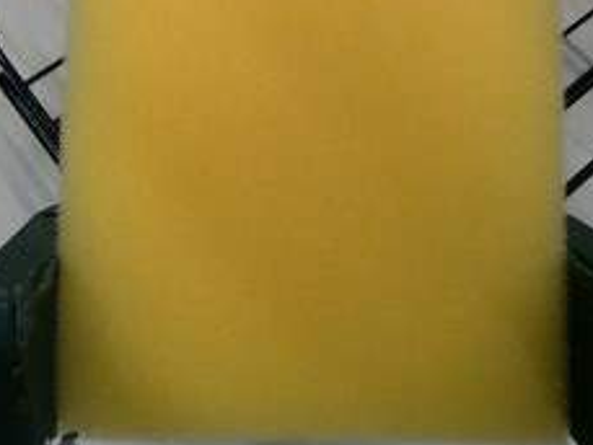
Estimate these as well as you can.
Operator: Could you estimate how far point (x=539, y=278) is from the camera? Answer in centimetres. Digits only.
Robot: 7.9
Operator: Say the depth of point (x=288, y=213). Answer in centimetres. Digits only.
Robot: 7.6
Operator: Estimate the camera's range to point (x=335, y=322). Answer in centimetres. Digits only.
Robot: 7.7
Operator: From where this photo was taken, how far away is point (x=480, y=153)? Answer in centimetres. Digits only.
Robot: 7.8
Operator: Estimate how far from the lens point (x=291, y=37) is. Answer in centimetres. Digits only.
Robot: 7.6
Operator: Where along the depth axis is point (x=68, y=350), counting from the camera? Answer in centimetres. Digits only.
Robot: 7.5
Operator: Looking at this photo, what's the depth of point (x=47, y=65)? Answer in centimetres. Digits only.
Robot: 20.1
